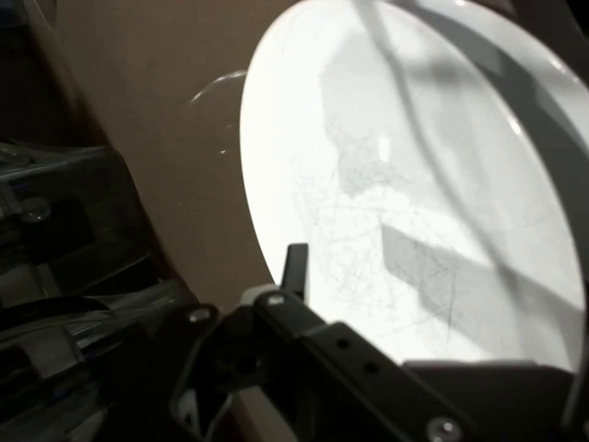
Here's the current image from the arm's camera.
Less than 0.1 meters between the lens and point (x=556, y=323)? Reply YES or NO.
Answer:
NO
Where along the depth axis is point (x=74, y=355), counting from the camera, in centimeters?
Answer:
approximately 48.1 centimeters
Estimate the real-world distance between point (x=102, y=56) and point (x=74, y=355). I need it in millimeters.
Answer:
approximately 305 millimeters
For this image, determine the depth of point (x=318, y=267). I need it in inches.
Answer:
approximately 9.2 inches
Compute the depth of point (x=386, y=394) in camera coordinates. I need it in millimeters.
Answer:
approximately 76 millimeters
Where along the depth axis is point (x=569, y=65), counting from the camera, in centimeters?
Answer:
approximately 14.8 centimeters
